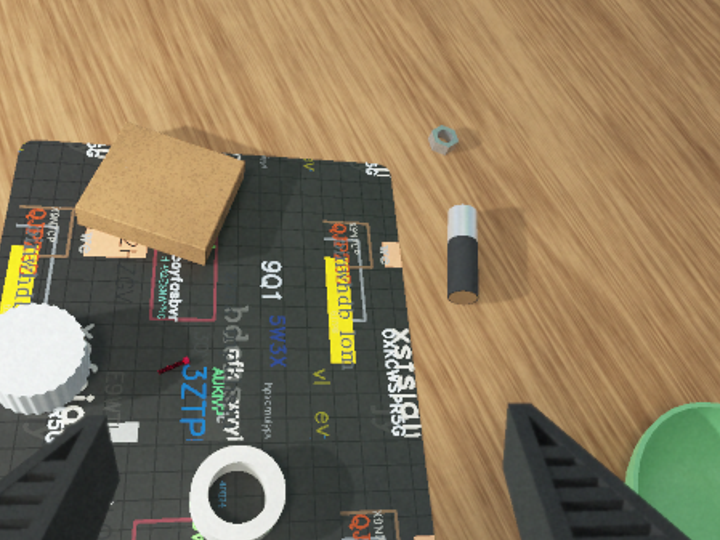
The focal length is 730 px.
viewer distance to the nut at [444, 135] - 56.7 centimeters
the cap at [34, 358]/the battery at [462, 255] closer to camera - the cap
the bolt at [177, 364] z-depth - 43.3 centimeters
depth at the box at [161, 193] - 46.8 centimeters
which nearer the spot at [449, 137] vs the spot at [170, 412] - the spot at [170, 412]
range to the spot at [124, 483] - 39.9 centimeters
